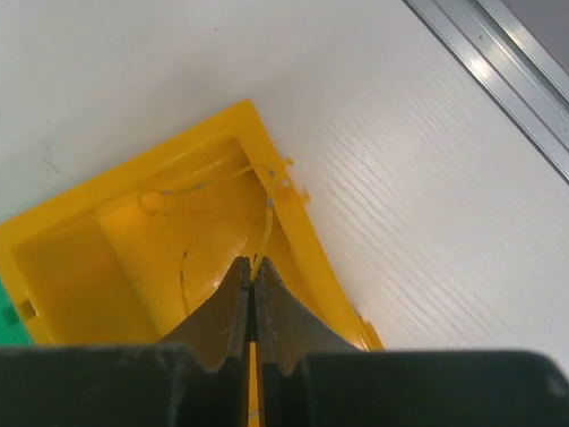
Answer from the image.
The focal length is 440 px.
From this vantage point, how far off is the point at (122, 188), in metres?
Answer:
It's about 0.161 m away.
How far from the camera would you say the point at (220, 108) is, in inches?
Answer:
Its depth is about 9.1 in.
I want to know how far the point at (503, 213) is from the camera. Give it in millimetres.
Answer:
Roughly 232 mm.
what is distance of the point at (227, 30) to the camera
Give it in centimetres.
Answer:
Around 22.5 cm.
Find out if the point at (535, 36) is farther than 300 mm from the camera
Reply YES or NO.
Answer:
NO.
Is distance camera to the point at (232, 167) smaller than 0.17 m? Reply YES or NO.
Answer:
NO.
